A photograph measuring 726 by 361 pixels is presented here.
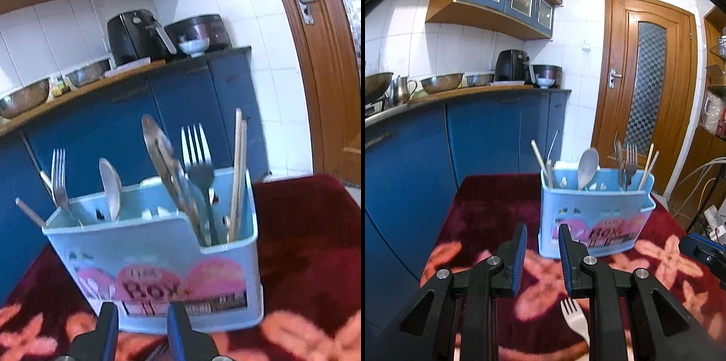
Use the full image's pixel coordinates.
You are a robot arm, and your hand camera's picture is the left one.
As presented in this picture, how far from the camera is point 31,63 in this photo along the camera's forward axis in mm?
1089

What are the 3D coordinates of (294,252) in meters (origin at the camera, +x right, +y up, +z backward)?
(0.140, -0.080, -0.321)

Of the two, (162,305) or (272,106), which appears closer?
(162,305)

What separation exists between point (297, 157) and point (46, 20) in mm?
1481

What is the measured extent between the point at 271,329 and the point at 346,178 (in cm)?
142.2

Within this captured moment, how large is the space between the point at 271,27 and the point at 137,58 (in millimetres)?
707

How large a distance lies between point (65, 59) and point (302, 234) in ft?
4.216

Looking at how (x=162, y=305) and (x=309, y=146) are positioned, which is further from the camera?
(x=309, y=146)

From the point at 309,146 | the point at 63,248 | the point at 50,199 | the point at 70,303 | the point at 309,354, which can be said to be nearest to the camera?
the point at 309,354

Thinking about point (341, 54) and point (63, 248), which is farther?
point (341, 54)

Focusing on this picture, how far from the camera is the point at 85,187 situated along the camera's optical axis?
791 mm

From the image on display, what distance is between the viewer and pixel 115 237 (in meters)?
0.221

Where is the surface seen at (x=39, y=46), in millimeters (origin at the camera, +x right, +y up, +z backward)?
(-605, 654, -1103)

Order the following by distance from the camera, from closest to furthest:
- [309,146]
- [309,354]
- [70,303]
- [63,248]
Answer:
[309,354] → [63,248] → [70,303] → [309,146]

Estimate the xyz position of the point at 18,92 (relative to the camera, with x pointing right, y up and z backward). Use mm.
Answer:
(-467, 290, -738)

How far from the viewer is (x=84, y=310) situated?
0.315 meters

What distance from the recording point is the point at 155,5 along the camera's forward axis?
159.2cm

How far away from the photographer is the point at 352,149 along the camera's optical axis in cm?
129.0

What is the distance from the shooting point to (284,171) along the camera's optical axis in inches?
65.19

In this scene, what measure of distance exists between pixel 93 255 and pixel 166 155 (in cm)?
10.8

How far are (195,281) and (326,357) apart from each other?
138 mm

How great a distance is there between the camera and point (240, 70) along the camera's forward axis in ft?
4.551

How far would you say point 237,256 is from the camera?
0.211 m
